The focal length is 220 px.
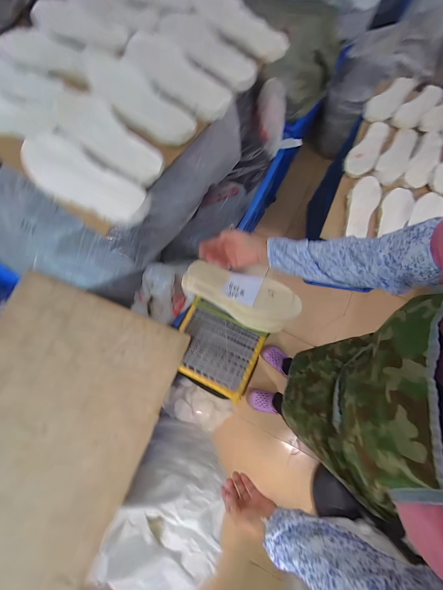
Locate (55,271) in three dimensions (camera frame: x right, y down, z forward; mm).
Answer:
(-430, -60, 577)

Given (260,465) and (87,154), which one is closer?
(87,154)

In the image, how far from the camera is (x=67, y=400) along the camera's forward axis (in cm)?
58.0

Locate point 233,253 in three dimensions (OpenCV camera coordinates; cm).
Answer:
(2.7, -9.4, 50.1)

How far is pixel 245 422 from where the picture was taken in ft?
3.664

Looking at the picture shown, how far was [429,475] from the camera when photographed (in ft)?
0.583

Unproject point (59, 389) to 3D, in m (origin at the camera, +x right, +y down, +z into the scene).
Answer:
(-0.424, 0.246, 0.583)

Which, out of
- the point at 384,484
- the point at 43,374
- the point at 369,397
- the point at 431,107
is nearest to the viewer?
the point at 384,484

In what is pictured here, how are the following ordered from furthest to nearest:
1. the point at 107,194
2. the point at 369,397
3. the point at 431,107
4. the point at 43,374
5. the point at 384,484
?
1. the point at 431,107
2. the point at 43,374
3. the point at 107,194
4. the point at 369,397
5. the point at 384,484

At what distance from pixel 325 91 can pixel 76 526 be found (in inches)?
67.63

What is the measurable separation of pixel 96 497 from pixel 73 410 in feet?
0.818

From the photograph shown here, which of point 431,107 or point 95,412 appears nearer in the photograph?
point 95,412

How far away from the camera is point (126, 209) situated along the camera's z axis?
15.02 inches

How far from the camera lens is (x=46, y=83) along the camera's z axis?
43.6 cm

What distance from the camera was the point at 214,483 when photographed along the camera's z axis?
75.8cm

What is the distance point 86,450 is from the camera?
0.593 metres

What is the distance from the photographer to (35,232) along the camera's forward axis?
531mm

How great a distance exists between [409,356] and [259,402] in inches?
38.59

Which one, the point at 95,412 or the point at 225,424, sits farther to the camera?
the point at 225,424

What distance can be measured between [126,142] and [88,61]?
0.198 m

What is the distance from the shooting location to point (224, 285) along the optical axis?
579 millimetres

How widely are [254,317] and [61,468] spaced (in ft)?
2.114

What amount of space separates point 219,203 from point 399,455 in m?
0.749
